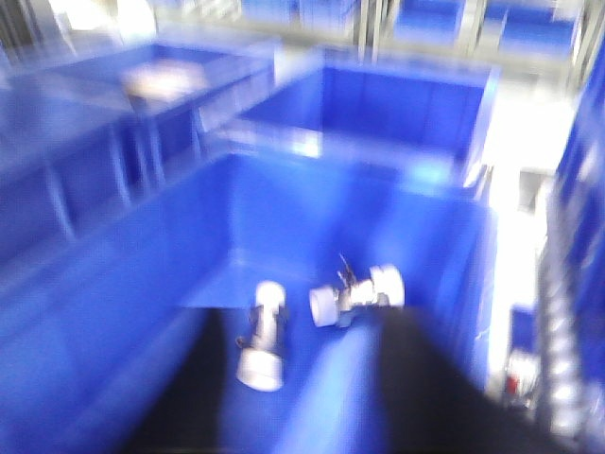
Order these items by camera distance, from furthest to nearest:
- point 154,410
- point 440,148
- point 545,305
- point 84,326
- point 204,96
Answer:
1. point 440,148
2. point 204,96
3. point 545,305
4. point 84,326
5. point 154,410

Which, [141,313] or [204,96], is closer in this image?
[141,313]

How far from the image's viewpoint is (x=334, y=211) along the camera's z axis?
1.765 ft

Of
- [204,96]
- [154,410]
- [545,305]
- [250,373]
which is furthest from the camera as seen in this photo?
[204,96]

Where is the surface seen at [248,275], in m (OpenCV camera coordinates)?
(-0.067, 0.078, 0.576)

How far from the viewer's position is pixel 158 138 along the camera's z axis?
64.3 cm

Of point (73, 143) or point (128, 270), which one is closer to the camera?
point (128, 270)

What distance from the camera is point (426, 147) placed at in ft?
3.08

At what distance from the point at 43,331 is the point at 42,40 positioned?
899 millimetres

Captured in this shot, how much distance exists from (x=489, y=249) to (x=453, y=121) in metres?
0.56

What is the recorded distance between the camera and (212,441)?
8.2cm

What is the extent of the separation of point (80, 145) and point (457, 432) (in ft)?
1.79

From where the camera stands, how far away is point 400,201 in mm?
505

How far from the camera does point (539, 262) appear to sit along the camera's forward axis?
68.4 centimetres

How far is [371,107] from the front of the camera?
3.051 ft

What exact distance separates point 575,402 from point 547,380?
0.104 feet

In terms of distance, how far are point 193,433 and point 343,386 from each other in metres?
0.39

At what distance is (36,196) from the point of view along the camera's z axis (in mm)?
505

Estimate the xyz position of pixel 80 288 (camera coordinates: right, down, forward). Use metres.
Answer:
(-0.174, 0.059, 0.370)

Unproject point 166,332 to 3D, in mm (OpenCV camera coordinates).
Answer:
(-141, 125, 490)

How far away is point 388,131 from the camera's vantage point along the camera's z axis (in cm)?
94.3

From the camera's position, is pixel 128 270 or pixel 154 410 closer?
pixel 154 410

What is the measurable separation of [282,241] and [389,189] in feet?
0.50
